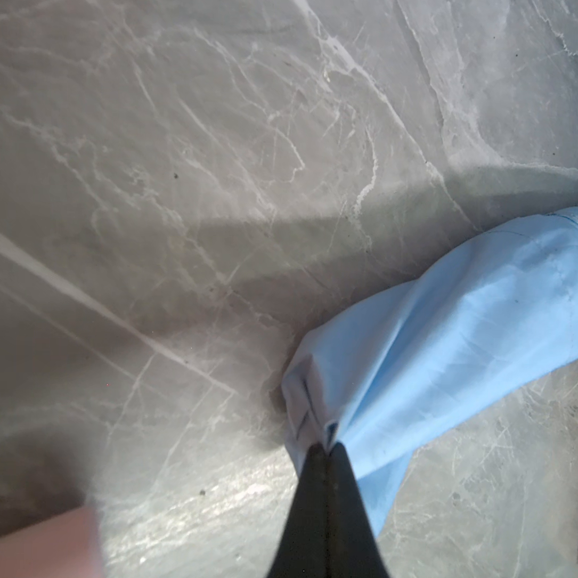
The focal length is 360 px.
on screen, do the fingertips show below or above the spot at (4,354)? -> In the image, the fingertips are below the spot at (4,354).
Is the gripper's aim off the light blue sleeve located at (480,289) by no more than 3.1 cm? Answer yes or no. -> No.
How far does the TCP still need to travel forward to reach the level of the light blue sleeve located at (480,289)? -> The light blue sleeve located at (480,289): 6.2 cm.
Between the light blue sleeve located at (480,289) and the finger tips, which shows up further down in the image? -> In the image, the finger tips appear further down.
